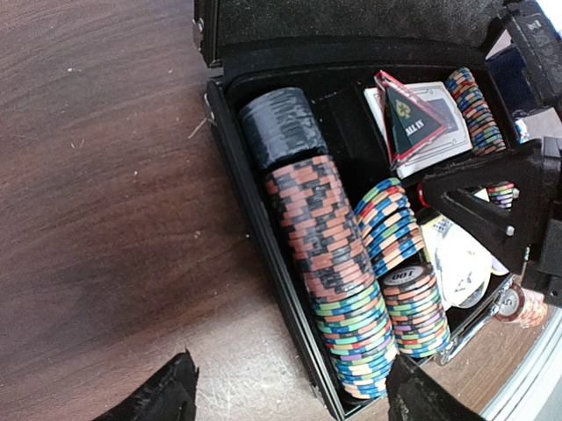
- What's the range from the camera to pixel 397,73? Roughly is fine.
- 186 mm
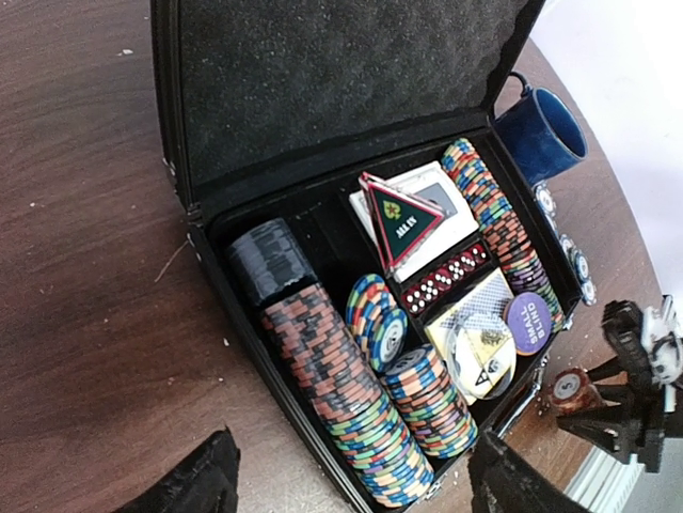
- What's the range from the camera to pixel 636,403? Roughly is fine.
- 203 mm
